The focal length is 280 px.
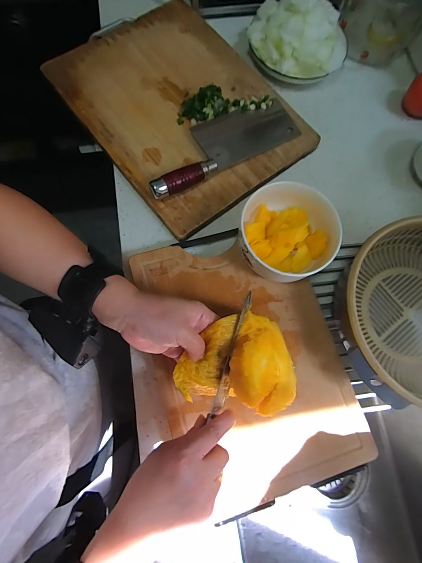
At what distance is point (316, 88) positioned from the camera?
20.32 inches

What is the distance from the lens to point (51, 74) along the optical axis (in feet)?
1.58

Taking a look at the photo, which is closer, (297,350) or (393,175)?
(297,350)

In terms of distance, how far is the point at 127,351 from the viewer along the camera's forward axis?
2.280 ft

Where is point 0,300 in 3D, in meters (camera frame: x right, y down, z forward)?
(-0.261, 0.024, 0.345)

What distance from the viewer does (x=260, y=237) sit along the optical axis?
1.214 ft

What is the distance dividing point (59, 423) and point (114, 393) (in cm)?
41.6

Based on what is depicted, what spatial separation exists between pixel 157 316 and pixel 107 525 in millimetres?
182

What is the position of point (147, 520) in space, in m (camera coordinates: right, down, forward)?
(-0.053, 0.199, 0.232)

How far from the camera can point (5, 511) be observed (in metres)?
0.18

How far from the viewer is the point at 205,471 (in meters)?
0.24

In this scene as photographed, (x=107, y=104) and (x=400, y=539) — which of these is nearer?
(x=107, y=104)

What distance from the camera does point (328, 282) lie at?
0.42 meters

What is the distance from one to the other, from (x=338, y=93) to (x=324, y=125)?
82 mm

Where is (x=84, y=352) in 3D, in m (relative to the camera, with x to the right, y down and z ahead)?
(-0.118, 0.066, 0.260)

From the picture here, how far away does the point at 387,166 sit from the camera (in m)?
0.48

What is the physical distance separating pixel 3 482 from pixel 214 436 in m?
0.16

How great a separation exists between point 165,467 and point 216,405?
0.07 meters

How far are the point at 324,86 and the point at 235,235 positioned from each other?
0.35 meters

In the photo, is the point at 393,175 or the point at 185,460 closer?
the point at 185,460

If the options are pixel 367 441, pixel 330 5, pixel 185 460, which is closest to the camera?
pixel 185 460

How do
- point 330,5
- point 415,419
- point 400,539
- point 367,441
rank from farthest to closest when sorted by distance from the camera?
point 400,539 → point 415,419 → point 330,5 → point 367,441

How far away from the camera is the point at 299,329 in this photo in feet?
1.24
